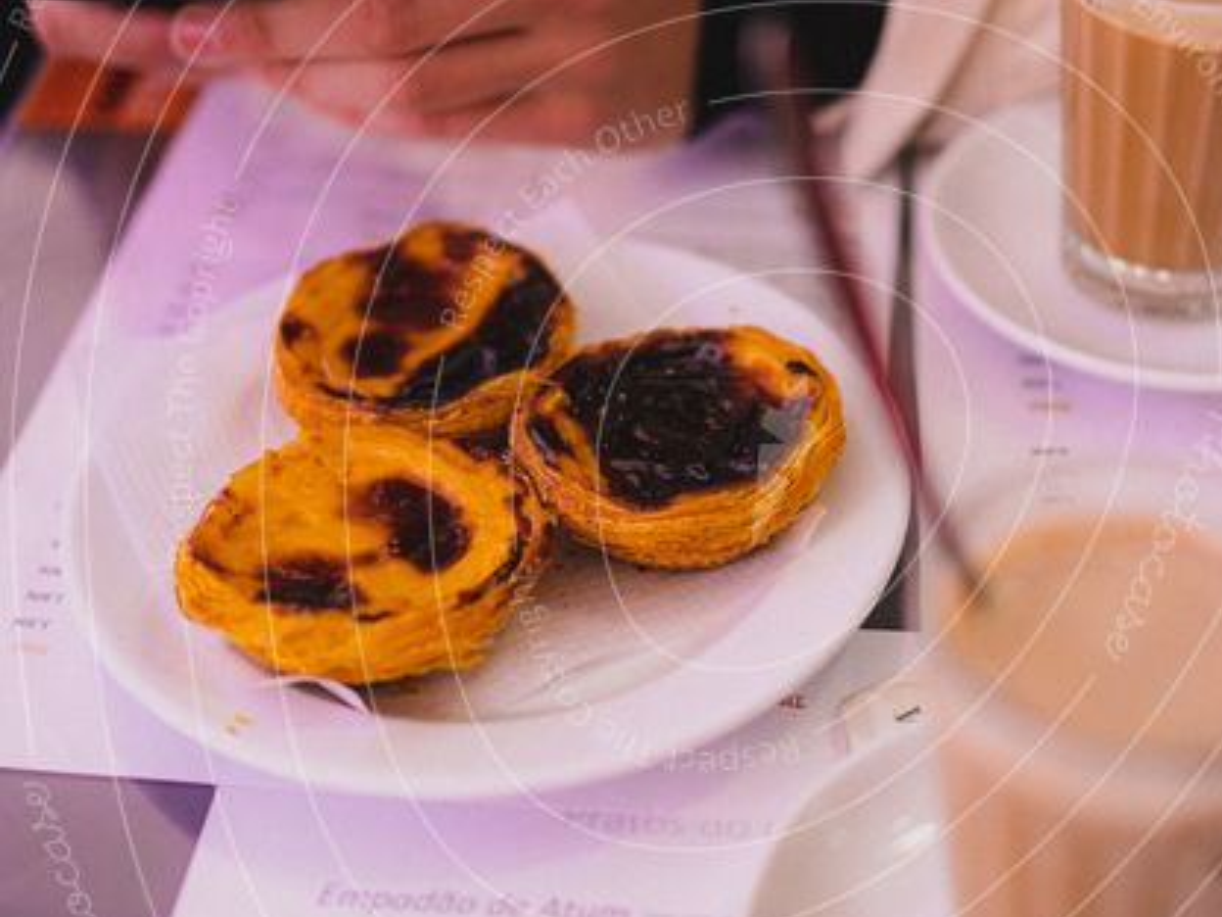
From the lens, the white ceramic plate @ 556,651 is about 48.3 centimetres away.
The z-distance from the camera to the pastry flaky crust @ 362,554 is 47.9 centimetres.
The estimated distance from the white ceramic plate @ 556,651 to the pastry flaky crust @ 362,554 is 4.4 centimetres.
